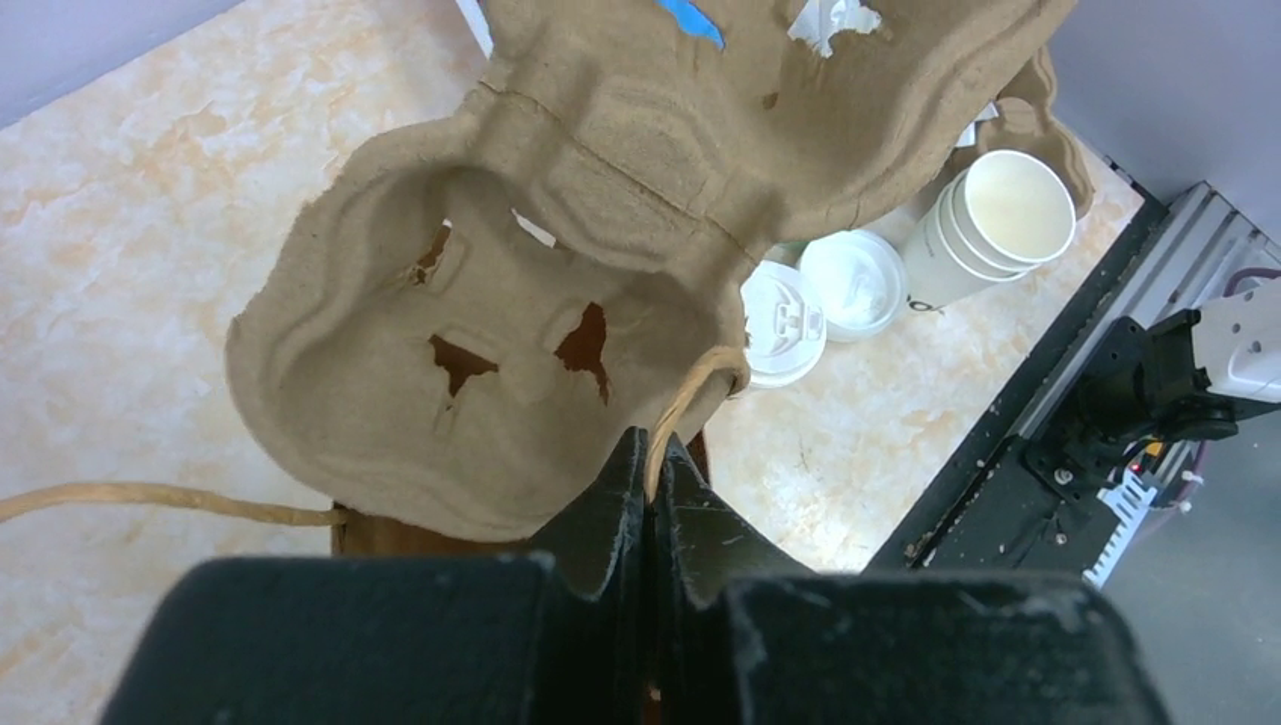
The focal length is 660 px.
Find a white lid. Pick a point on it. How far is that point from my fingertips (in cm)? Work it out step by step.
Where the fingertips would meet: at (651, 447), depth ≈ 14.9 cm
White lid: at (780, 298), depth ≈ 43.4 cm
Forward = object depth - fingertip depth = 43.4 - 14.9 = 28.5 cm
Right of the fingertips ≈ 8.6 cm
Down from the fingertips ≈ -6.2 cm
Straight-line distance = sqrt(forward^2 + right^2 + down^2) = sqrt(28.5^2 + 8.6^2 + (-6.2)^2) = 30.4 cm
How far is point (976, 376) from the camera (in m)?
0.58
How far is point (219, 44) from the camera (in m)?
0.54
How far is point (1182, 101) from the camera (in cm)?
66.1
